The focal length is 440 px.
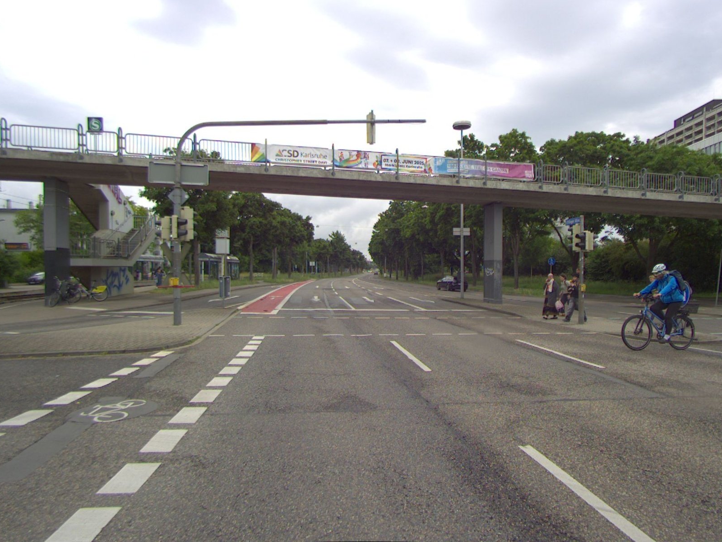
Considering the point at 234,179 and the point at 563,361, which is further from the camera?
the point at 234,179

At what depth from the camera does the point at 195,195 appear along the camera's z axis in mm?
32719

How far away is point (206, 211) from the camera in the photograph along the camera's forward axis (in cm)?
3332

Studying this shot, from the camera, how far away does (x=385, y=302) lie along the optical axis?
20.2m

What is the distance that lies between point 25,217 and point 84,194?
64721 millimetres

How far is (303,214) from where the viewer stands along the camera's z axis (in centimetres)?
6885

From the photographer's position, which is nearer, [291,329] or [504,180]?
[291,329]

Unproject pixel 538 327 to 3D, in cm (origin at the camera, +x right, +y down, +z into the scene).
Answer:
(485, 148, 1202)

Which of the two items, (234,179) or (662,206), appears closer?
(234,179)

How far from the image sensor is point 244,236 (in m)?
50.8

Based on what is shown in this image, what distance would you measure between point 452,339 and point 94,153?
15843 mm

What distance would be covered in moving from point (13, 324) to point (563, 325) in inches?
590

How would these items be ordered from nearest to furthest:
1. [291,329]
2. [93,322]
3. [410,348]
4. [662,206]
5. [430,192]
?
[410,348] → [291,329] → [93,322] → [430,192] → [662,206]

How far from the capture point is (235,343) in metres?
8.81

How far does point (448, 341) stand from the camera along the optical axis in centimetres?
942

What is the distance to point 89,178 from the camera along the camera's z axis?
1988 cm

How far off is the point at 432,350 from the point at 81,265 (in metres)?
22.1

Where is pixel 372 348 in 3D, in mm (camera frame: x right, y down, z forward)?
(224, 1433, 8489)

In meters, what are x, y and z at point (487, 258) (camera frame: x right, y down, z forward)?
(6.43, -0.59, 22.44)

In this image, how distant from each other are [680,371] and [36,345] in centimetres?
1088

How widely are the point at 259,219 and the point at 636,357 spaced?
42.8 metres

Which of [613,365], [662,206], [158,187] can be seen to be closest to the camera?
[613,365]

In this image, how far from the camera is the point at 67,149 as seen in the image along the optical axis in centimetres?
1744
